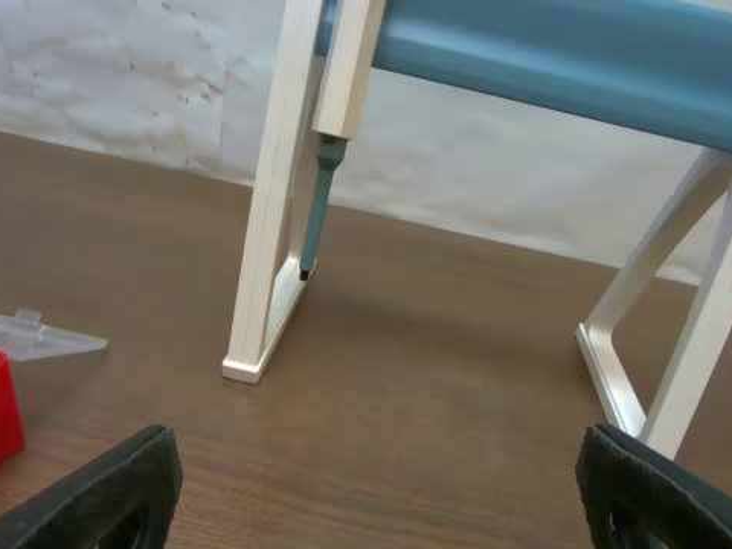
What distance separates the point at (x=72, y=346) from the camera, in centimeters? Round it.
Somewhere near 34 centimeters.
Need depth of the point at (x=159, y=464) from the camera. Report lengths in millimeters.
Maybe 89 millimeters.
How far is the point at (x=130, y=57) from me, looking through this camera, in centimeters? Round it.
I'd say 58 centimeters.
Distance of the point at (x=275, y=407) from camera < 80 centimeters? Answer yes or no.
Yes
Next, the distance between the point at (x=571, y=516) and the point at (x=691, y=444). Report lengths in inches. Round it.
About 6 inches.
